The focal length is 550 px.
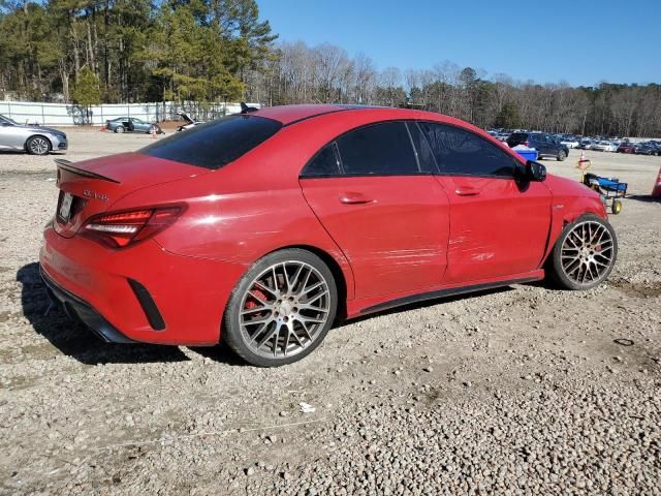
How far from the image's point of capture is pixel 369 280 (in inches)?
144

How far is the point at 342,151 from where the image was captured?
360cm

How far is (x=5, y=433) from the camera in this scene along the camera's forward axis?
258cm

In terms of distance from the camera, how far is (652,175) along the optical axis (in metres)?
22.8

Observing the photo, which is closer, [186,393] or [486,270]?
[186,393]

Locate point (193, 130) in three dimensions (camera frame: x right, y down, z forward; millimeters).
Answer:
(-1014, -868, 4047)

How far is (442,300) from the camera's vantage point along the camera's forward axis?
4.75 m

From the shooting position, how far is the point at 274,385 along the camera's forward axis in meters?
3.16

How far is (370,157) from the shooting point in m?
3.73

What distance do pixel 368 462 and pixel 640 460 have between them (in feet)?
4.28

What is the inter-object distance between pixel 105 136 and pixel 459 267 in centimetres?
3535

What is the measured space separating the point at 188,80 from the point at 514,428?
2411 inches

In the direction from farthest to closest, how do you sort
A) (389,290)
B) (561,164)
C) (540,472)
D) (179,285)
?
(561,164)
(389,290)
(179,285)
(540,472)

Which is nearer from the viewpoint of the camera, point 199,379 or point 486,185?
point 199,379

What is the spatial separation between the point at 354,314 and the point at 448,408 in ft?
3.11

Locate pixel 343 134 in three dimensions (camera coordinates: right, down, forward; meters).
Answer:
(0.09, -0.75, 3.63)

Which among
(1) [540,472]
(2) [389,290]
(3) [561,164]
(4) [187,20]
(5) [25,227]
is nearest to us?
(1) [540,472]

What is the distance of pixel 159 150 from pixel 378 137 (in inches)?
60.1

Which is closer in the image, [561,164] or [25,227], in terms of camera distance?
[25,227]

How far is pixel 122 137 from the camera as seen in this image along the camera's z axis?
114 feet

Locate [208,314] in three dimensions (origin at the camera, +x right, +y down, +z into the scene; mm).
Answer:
(-688, 375, 3072)

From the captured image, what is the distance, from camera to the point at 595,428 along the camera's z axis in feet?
9.36

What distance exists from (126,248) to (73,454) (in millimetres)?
1015
